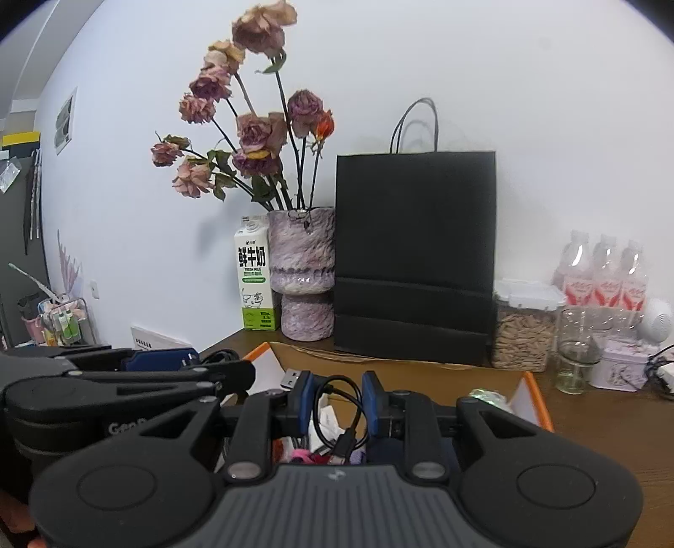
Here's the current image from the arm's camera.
depth at the spot at column 361, row 264: 19.5 in.
the spot at column 448, row 150 distance from viewpoint: 18.9 in.
the spot at column 495, row 348 distance to camera: 17.5 in.
